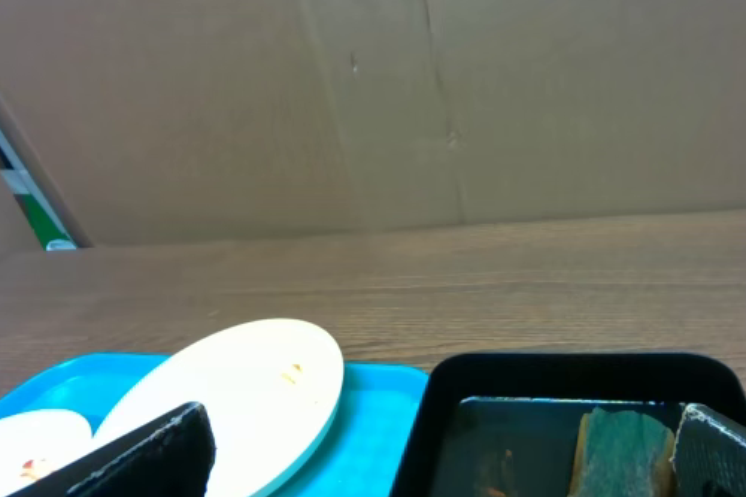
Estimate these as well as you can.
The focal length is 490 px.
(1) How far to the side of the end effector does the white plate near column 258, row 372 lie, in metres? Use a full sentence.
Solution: The lateral shift required before the jaws line up with the white plate near column 258, row 372 is 0.158 metres left.
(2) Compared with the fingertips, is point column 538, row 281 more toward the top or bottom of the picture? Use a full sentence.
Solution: Point column 538, row 281 is nearer the top of the picture than the fingertips.
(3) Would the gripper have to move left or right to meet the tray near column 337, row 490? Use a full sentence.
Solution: To line up with the tray near column 337, row 490, the gripper must shift left.
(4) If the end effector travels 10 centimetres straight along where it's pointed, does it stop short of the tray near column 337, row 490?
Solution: Yes
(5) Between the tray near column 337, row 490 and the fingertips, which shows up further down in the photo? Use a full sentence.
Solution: In the photo, the tray near column 337, row 490 appears further down.
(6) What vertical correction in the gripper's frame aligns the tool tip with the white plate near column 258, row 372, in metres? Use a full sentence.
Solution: The gripper's vertical error to the white plate near column 258, row 372, expressed in its own frame, is 0.193 metres down.
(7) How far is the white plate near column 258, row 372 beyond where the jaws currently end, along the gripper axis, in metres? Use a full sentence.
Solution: Along the gripper's pointing direction, the white plate near column 258, row 372 lies ahead of the fingertips by 0.259 metres.
